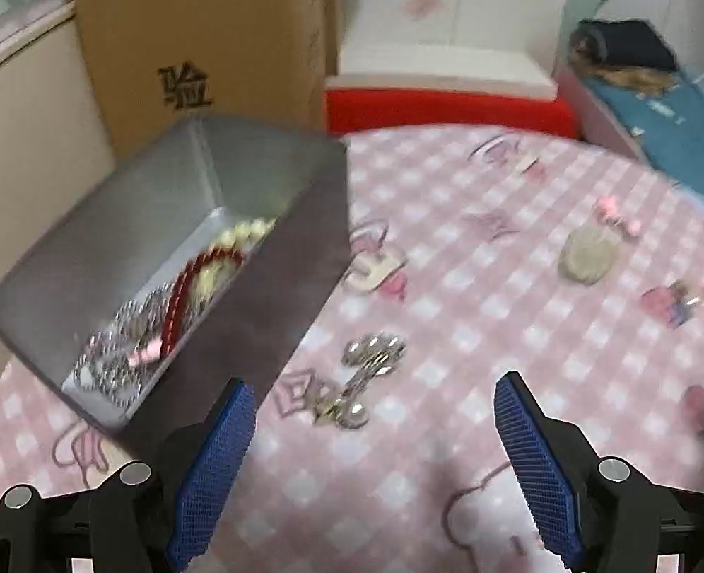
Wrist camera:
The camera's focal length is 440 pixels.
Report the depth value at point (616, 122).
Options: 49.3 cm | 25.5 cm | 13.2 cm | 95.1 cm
95.1 cm
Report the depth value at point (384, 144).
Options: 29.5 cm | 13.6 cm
29.5 cm
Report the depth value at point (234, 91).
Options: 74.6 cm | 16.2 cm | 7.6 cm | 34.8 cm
74.6 cm
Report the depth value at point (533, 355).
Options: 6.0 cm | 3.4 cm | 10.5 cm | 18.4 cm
18.4 cm
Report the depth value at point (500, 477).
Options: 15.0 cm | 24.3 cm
15.0 cm
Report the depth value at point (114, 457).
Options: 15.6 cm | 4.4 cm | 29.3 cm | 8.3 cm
15.6 cm
